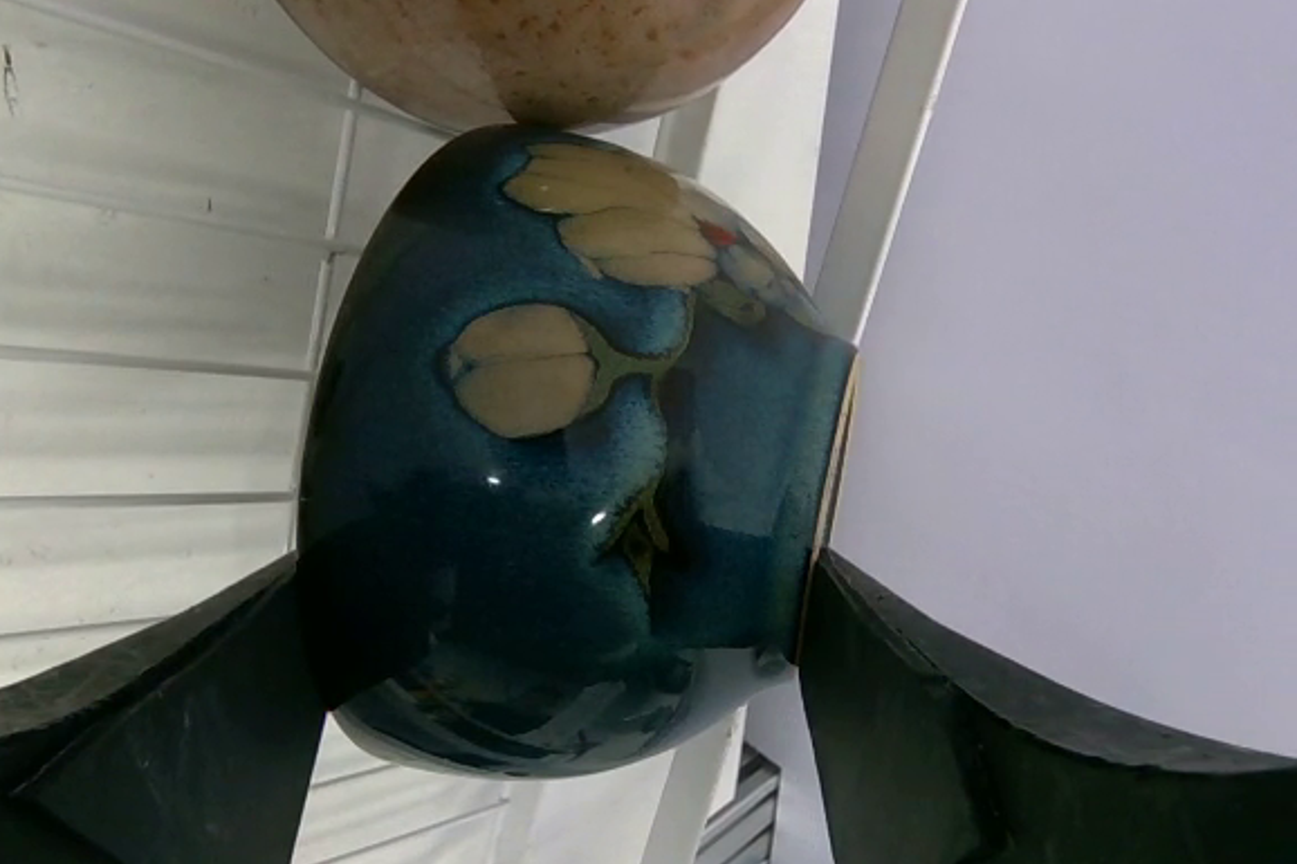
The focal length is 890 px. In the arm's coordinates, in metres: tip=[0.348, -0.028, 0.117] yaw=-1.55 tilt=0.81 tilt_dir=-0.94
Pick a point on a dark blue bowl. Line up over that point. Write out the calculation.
Dark blue bowl: pixel (575, 416)
Spot straight below the gripper: (564, 565)
Gap right in the image ≈ -0.013 m
Gap up in the image ≈ 0.037 m
Image right, in the arm's axes = (cos(yaw), sin(yaw)) = (cos(-1.55), sin(-1.55)) = (0.021, -1.000)
Image up, in the arm's axes = (-sin(yaw), cos(yaw)) = (1.000, 0.021)
Move = gap right × image right + gap up × image up = -0.013 × (0.021, -1.000) + 0.037 × (1.000, 0.021) = (0.037, 0.014) m
Goal = tip + move = (0.348, -0.028) + (0.037, 0.014) = (0.385, -0.014) m
Length of the move = √(0.037² + 0.014²) = 0.040 m
Lined up already (within 0.02 m)? 0.040 ≥ 0.02, so no
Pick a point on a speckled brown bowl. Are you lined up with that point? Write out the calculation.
Speckled brown bowl: pixel (566, 23)
Spot straight below the gripper: (564, 565)
Gap right in the image ≈ 0.017 m
Gap up in the image ≈ 0.083 m
Image right, in the arm's axes = (cos(yaw), sin(yaw)) = (cos(-1.55), sin(-1.55)) = (0.021, -1.000)
Image up, in the arm's axes = (-sin(yaw), cos(yaw)) = (1.000, 0.021)
Move = gap right × image right + gap up × image up = 0.017 × (0.021, -1.000) + 0.083 × (1.000, 0.021) = (0.083, -0.015) m
Goal = tip + move = (0.348, -0.028) + (0.083, -0.015) = (0.431, -0.043) m
Length of the move = √(0.083² + (-0.015)²) = 0.084 m
Lined up (within 0.02 m)? 0.084 ≥ 0.02, so no
